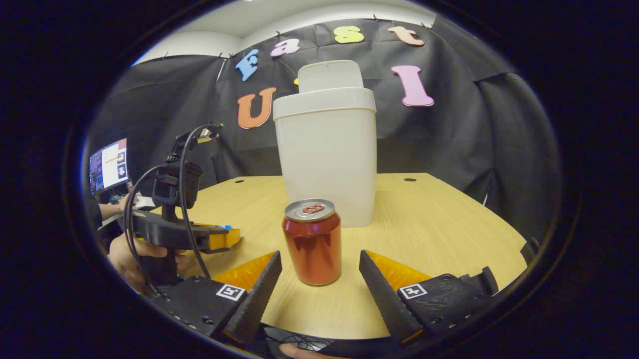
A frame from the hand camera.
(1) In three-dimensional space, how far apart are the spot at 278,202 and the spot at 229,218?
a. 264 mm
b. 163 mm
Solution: b
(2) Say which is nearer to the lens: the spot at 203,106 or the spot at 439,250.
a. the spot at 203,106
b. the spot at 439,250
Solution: b
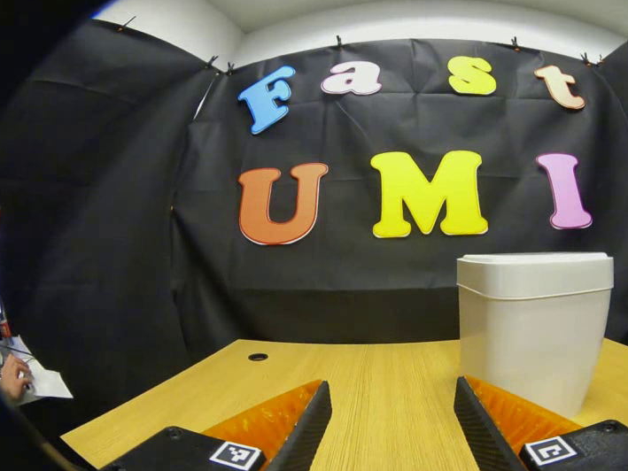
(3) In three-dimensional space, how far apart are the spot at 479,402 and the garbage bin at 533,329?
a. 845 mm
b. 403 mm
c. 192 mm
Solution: c
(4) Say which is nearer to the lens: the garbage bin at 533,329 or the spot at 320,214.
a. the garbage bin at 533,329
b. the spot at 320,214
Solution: a
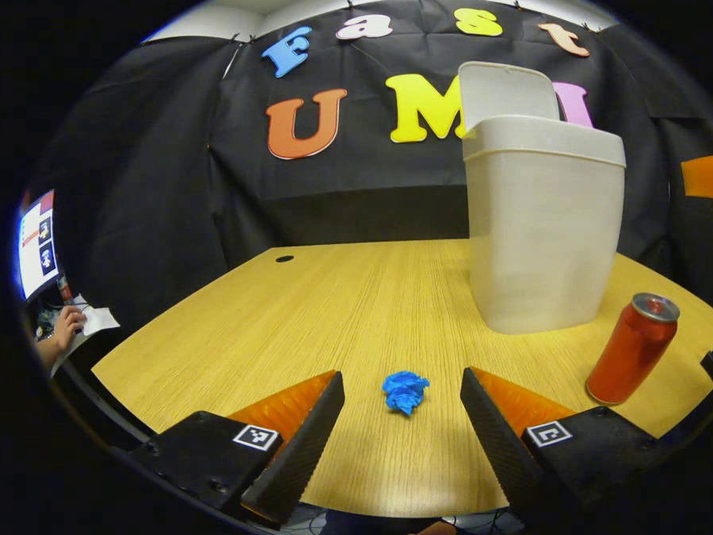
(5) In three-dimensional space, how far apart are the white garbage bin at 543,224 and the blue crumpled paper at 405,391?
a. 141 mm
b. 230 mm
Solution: b
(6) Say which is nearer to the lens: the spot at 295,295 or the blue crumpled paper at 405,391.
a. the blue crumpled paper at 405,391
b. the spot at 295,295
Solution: a
